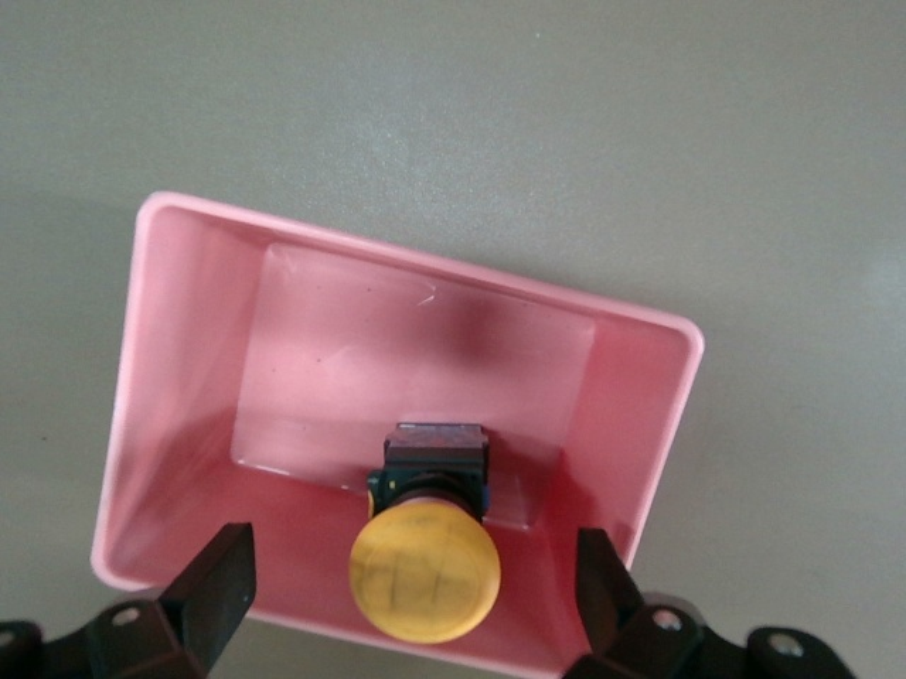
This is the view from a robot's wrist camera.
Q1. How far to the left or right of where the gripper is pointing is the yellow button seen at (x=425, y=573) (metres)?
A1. right by 0.003 m

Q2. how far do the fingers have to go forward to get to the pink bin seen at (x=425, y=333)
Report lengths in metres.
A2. 0.050 m

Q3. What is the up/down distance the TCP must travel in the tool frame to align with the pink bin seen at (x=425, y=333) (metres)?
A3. up by 0.058 m

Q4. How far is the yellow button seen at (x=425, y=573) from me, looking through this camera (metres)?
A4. 0.136 m

